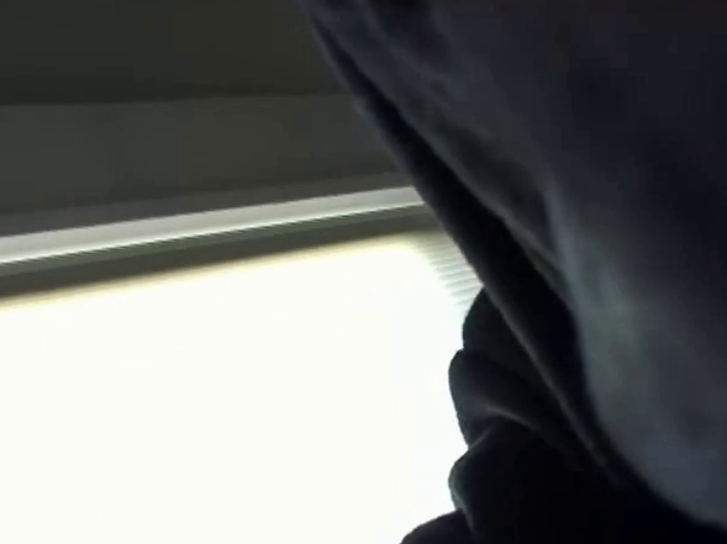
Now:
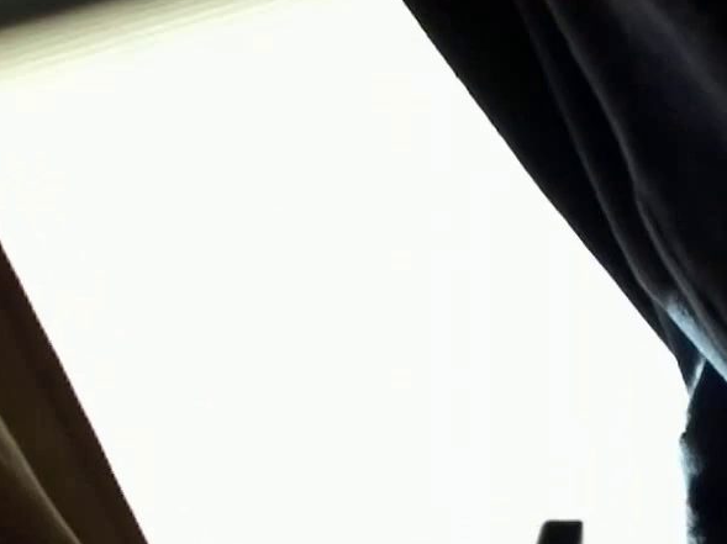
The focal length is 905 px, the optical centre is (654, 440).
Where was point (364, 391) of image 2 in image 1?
out of view
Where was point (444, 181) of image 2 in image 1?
[316, 485]
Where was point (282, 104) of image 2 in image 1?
[161, 408]
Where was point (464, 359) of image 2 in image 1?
out of view
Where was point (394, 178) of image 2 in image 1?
[267, 481]
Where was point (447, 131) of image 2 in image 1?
[322, 437]
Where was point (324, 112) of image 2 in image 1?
[203, 418]
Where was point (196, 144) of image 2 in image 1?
[66, 446]
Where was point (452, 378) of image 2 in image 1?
out of view
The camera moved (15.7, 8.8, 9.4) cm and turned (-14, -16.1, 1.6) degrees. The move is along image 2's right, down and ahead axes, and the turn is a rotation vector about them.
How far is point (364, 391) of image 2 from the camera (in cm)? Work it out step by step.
Match in image 1: out of view, so can't triangulate
Depth by eye ≈ 102.6 cm
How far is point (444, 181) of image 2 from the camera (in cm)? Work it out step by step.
Match in image 1: (316, 485)
Lens distortion: small
Without the rotation = (316, 485) rotated by (14, 16.1, -1.6) degrees = (581, 270)
Disparity in x = 581 − 444 = 137 px
Pixels from centre = 581 − 654 = -73 px
Depth = (focal length × move right − pixels from centre × move ahead) / disparity = (905 × 15.7 − (-73) × 9.4) / 137 = (14208.5 − (-686.2)) / 137 = 14894.7 / 137 = 108.7 cm
